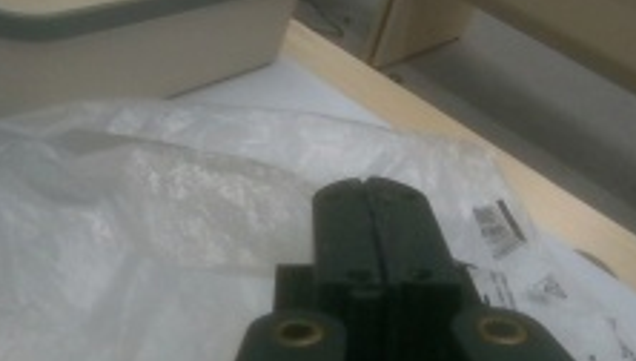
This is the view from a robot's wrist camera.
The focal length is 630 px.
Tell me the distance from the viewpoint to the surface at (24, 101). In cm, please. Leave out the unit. 35.2
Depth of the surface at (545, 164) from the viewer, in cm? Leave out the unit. 184.9
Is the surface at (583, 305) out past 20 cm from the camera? yes
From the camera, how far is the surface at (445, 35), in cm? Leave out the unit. 224.9
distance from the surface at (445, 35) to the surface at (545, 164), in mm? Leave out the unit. 656
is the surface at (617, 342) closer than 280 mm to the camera no
